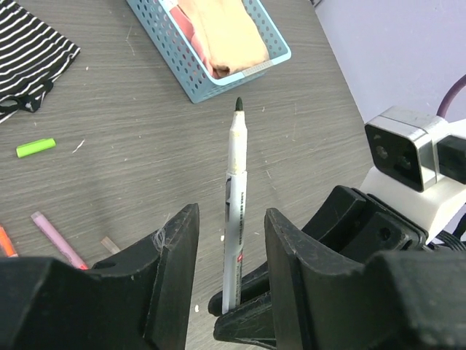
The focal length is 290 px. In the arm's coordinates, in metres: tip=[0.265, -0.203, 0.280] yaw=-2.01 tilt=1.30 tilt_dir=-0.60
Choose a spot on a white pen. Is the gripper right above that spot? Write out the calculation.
White pen: at (237, 211)
Going straight down, the gripper lands at: (229, 208)
Offset right in the image ≈ -0.001 m
Offset up in the image ≈ -0.004 m
Image right, in the arm's axes = (cos(yaw), sin(yaw)) = (cos(-2.01), sin(-2.01)) = (-0.425, -0.905)
Image up, in the arm's axes = (-sin(yaw), cos(yaw)) = (0.905, -0.425)
Move = offset right × image right + offset up × image up = -0.001 × (-0.425, -0.905) + (-0.004) × (0.905, -0.425) = (-0.003, 0.003) m
Goal = tip + move = (0.265, -0.203) + (-0.003, 0.003) = (0.262, -0.200) m
Length of the move = √((-0.003)² + 0.003²) = 0.004 m
Lined up (within 0.02 m)? 0.004 < 0.02, so yes
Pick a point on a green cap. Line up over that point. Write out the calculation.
Green cap: at (30, 149)
Going straight down, the gripper lands at: (229, 208)
Offset right in the image ≈ -0.128 m
Offset up in the image ≈ 0.113 m
Image right, in the arm's axes = (cos(yaw), sin(yaw)) = (cos(-2.01), sin(-2.01)) = (-0.425, -0.905)
Image up, in the arm's axes = (-sin(yaw), cos(yaw)) = (0.905, -0.425)
Move = offset right × image right + offset up × image up = -0.128 × (-0.425, -0.905) + 0.113 × (0.905, -0.425) = (0.157, 0.068) m
Goal = tip + move = (0.265, -0.203) + (0.157, 0.068) = (0.422, -0.135) m
Length of the move = √(0.157² + 0.068²) = 0.171 m
Lined up before moving (within 0.02 m)? 0.171 ≥ 0.02, so no
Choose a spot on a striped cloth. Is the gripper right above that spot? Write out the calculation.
Striped cloth: at (36, 54)
Going straight down, the gripper lands at: (229, 208)
Offset right in the image ≈ -0.152 m
Offset up in the image ≈ 0.246 m
Image right, in the arm's axes = (cos(yaw), sin(yaw)) = (cos(-2.01), sin(-2.01)) = (-0.425, -0.905)
Image up, in the arm's axes = (-sin(yaw), cos(yaw)) = (0.905, -0.425)
Move = offset right × image right + offset up × image up = -0.152 × (-0.425, -0.905) + 0.246 × (0.905, -0.425) = (0.287, 0.033) m
Goal = tip + move = (0.265, -0.203) + (0.287, 0.033) = (0.552, -0.170) m
Length of the move = √(0.287² + 0.033²) = 0.289 m
Lined up (within 0.02 m)? 0.289 ≥ 0.02, so no
